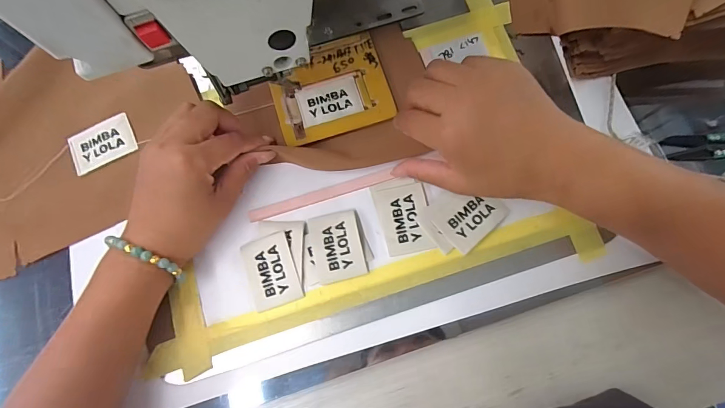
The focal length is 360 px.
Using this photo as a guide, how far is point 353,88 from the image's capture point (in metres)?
0.35

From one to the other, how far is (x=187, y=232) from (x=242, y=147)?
79mm

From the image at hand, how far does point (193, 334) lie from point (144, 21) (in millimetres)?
225

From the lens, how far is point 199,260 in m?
0.31

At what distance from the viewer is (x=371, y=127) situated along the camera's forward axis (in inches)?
13.12

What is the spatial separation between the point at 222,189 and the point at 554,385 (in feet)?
1.02

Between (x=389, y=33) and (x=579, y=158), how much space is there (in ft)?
0.72

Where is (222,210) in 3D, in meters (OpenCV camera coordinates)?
(-0.114, 0.006, 0.304)

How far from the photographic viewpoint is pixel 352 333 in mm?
300

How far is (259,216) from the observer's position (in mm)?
319

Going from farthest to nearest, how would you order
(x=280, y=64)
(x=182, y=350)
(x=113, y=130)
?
(x=113, y=130) > (x=182, y=350) > (x=280, y=64)

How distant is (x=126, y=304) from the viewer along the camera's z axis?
27.0 cm

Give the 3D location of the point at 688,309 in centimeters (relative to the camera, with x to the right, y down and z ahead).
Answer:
(27.8, 9.0, 29.7)

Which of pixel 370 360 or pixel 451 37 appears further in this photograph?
pixel 451 37

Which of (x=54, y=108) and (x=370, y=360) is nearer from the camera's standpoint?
(x=370, y=360)

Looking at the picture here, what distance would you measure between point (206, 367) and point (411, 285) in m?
0.18

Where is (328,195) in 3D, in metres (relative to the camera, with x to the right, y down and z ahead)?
(-0.030, -0.007, 0.323)

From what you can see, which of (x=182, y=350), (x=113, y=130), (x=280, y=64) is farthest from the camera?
(x=113, y=130)

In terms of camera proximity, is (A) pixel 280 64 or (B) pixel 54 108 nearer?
(A) pixel 280 64

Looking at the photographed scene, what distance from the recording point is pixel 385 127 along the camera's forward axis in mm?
330

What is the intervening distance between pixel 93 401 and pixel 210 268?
0.369 feet

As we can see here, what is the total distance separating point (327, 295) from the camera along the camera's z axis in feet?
0.98

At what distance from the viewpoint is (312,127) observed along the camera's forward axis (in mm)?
336
